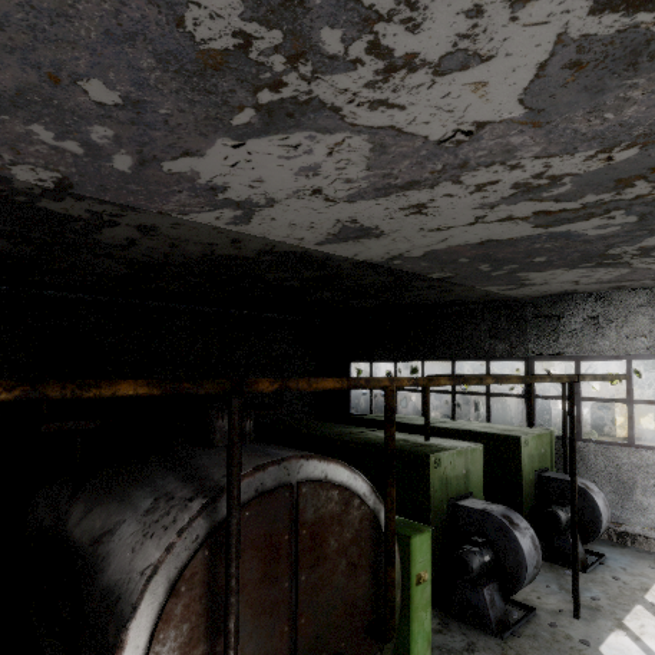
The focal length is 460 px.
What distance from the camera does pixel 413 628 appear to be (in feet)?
19.5

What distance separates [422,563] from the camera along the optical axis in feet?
20.2

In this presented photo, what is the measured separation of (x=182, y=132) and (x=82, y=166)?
1.56 metres

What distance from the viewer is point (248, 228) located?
743cm

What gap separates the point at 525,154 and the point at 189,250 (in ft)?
20.0

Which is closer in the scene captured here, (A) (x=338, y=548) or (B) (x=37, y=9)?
(B) (x=37, y=9)

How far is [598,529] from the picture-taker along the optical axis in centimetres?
1097

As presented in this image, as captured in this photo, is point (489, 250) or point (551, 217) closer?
point (551, 217)

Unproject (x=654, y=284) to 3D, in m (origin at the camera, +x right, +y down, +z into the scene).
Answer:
(8.45, -1.10, 12.23)

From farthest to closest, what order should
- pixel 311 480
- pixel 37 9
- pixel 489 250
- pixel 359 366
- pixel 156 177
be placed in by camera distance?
1. pixel 359 366
2. pixel 489 250
3. pixel 156 177
4. pixel 311 480
5. pixel 37 9

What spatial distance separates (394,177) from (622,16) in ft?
8.73

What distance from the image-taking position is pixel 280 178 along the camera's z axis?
549 centimetres

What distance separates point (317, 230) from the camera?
7513 millimetres

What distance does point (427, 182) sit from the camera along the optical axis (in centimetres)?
564

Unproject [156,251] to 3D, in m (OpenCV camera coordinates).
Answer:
(-3.33, -1.47, 8.87)

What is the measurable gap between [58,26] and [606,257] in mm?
9659

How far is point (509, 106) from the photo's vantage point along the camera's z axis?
13.3ft

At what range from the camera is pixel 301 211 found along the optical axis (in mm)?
6629

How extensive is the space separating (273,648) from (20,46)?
5503 millimetres

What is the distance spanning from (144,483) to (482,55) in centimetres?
503

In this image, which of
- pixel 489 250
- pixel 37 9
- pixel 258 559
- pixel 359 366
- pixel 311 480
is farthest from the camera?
pixel 359 366

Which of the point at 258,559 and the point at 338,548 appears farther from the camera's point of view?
the point at 338,548

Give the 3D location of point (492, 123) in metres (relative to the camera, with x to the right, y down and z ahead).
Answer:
(1.50, -1.86, 4.32)
